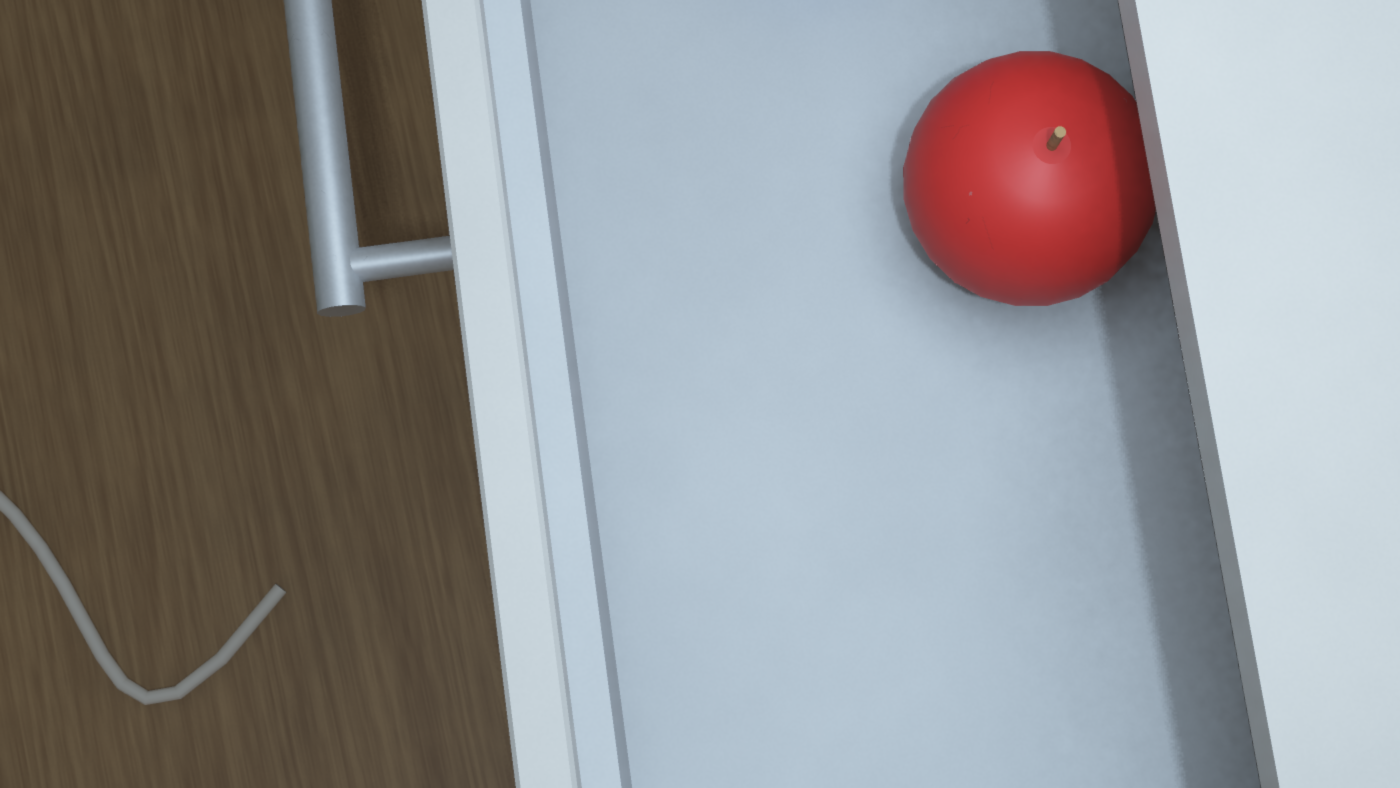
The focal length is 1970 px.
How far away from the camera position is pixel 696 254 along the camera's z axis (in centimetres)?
49.1

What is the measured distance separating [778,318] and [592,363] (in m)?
0.047

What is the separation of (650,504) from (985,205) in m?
0.110

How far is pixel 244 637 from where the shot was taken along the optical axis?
30.96 inches

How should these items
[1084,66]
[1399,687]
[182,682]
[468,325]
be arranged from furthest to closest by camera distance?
[182,682]
[1084,66]
[468,325]
[1399,687]

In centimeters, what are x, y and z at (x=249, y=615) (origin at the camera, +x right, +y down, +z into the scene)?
(-18.0, 8.9, 78.8)

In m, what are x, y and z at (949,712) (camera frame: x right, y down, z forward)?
(0.060, 0.076, 0.472)

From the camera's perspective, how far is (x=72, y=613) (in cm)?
78.8

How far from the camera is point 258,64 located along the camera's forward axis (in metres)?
0.832

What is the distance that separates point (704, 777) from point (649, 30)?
18.7 centimetres

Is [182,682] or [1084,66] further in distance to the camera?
[182,682]

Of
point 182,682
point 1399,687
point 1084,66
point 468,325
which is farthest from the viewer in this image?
point 182,682

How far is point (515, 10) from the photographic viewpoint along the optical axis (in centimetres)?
42.9

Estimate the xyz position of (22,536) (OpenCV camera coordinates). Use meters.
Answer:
(-0.273, 0.058, 0.794)

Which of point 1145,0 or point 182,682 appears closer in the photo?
point 1145,0

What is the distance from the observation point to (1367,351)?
0.387 meters

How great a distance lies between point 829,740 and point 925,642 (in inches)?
1.30

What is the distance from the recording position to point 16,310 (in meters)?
0.813

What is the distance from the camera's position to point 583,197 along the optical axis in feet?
1.617

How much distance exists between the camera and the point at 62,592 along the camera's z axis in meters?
0.789

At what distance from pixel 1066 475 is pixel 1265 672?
0.368 feet

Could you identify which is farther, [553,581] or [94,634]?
[94,634]

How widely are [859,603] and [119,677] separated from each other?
413 millimetres
